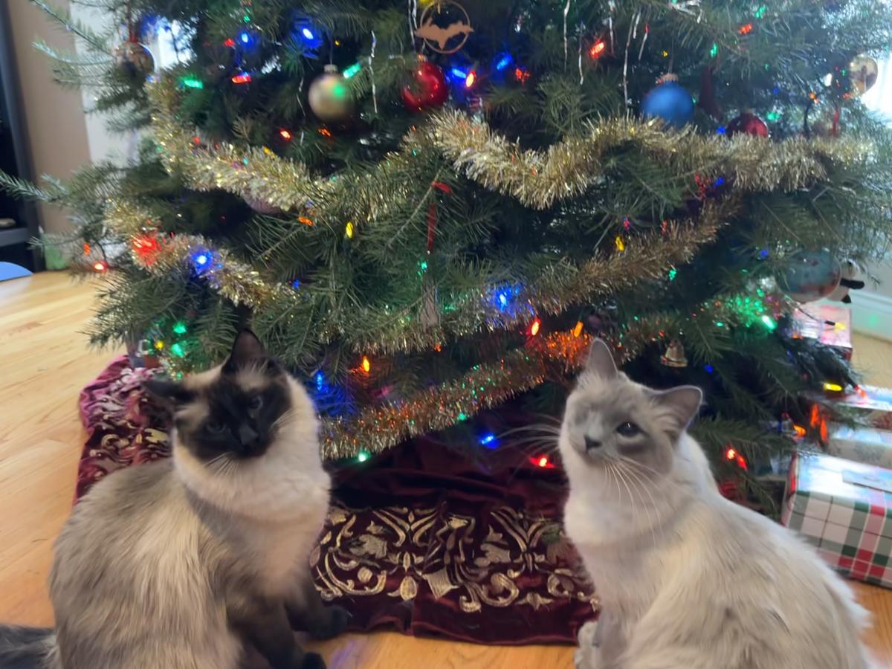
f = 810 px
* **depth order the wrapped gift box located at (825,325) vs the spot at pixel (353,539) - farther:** the wrapped gift box located at (825,325)
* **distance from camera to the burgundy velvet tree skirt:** 1.140m
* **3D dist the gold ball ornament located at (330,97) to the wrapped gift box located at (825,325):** 0.972m
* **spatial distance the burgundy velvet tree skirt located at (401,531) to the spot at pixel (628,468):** 0.431m
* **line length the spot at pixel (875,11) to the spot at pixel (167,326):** 1.069m
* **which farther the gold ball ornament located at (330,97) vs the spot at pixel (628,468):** the gold ball ornament located at (330,97)
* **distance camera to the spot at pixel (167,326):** 1.215m
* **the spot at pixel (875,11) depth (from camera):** 1.040m
